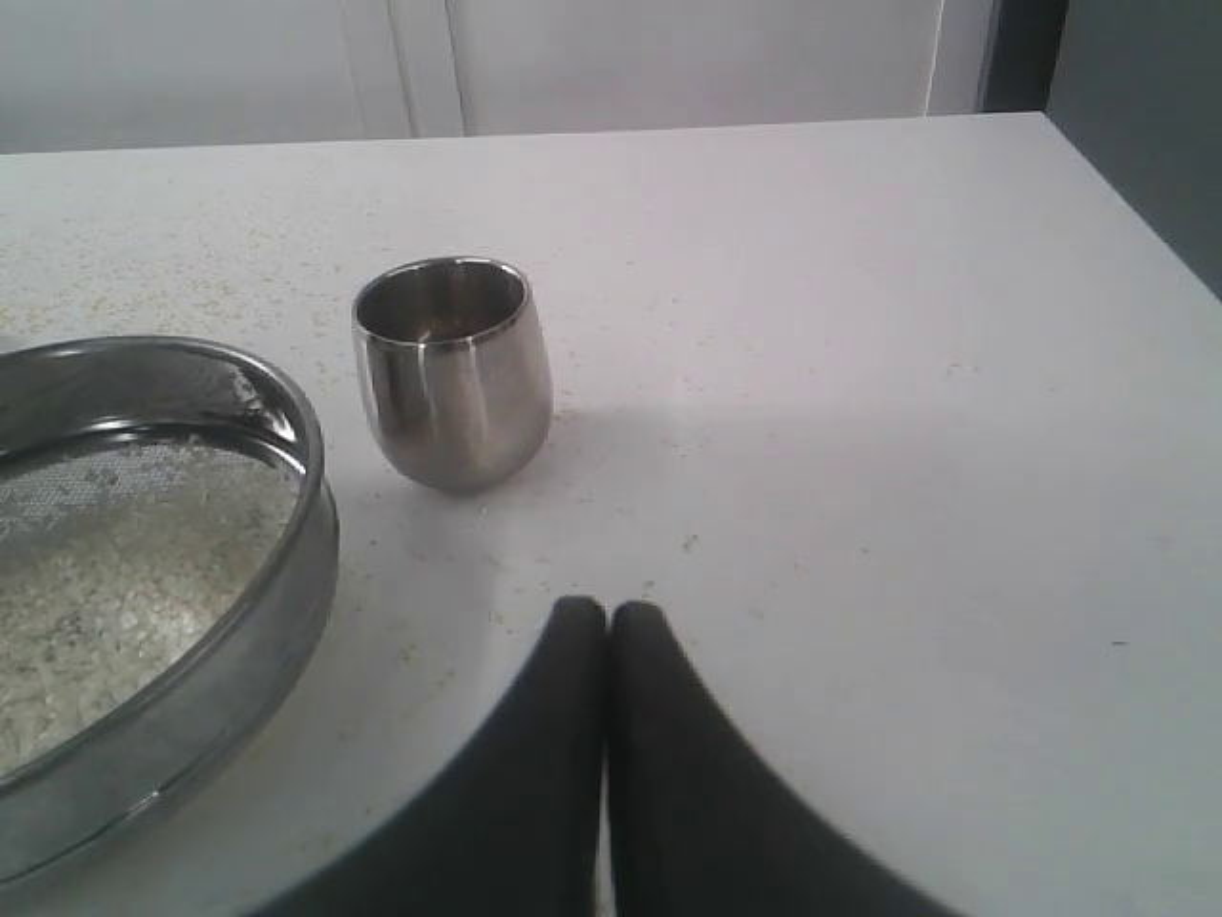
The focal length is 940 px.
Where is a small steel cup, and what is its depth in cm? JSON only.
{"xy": [453, 373], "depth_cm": 35.1}
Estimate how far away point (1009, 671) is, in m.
0.30
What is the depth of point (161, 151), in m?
0.74
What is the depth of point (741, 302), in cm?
50.0
